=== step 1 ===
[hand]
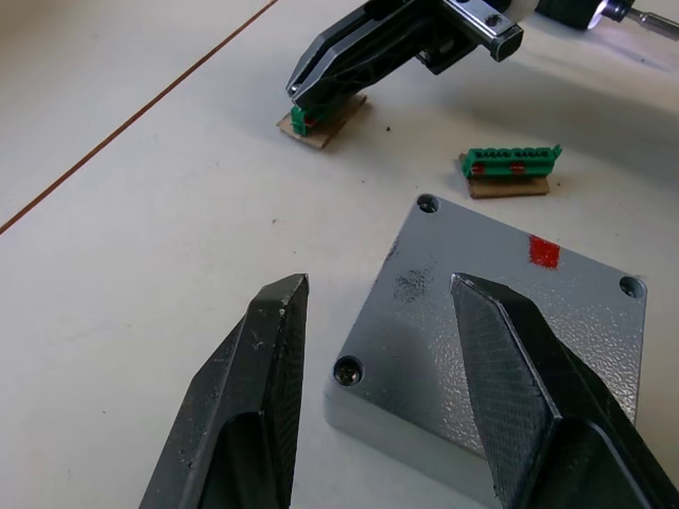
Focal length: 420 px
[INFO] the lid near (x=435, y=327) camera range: 12 cm
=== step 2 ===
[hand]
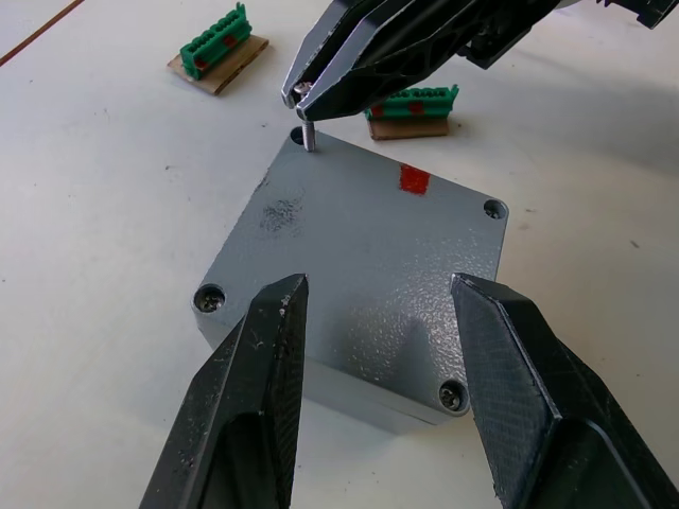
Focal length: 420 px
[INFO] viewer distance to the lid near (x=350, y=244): 12 cm
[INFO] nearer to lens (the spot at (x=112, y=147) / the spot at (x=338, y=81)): The spot at (x=338, y=81)
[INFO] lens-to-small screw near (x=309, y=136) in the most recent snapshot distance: 13 cm
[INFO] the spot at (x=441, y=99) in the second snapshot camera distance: 21 cm
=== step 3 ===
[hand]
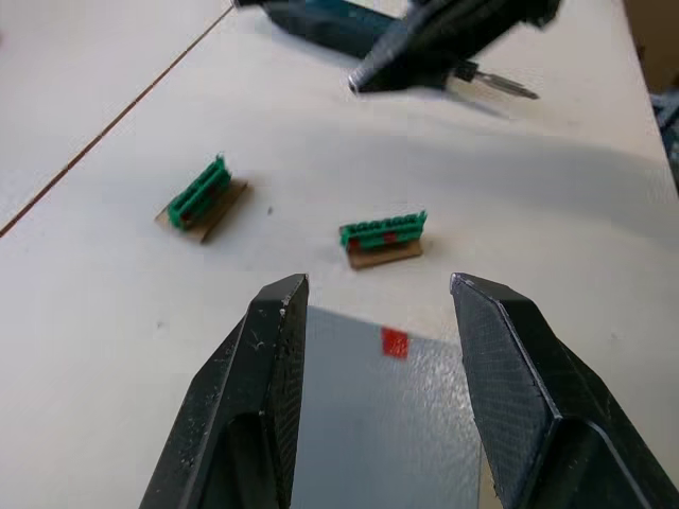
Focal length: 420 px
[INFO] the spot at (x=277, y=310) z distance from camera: 7 cm
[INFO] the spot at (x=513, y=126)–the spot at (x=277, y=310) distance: 31 cm
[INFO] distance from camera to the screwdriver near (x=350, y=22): 33 cm
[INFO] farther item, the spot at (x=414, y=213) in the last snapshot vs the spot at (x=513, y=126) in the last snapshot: The spot at (x=513, y=126) in the last snapshot
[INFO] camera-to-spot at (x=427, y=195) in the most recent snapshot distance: 27 cm
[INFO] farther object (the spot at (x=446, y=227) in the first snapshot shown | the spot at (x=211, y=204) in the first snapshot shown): The spot at (x=211, y=204) in the first snapshot shown
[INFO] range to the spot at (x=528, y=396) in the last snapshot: 6 cm
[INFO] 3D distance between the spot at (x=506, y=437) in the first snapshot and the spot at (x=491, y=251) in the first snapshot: 8 cm
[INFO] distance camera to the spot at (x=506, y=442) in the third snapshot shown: 7 cm
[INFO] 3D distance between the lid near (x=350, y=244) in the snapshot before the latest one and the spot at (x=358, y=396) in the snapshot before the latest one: 4 cm
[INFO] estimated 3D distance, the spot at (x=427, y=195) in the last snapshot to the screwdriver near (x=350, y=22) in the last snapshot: 17 cm
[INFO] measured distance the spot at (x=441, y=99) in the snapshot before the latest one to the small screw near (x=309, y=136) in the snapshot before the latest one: 11 cm
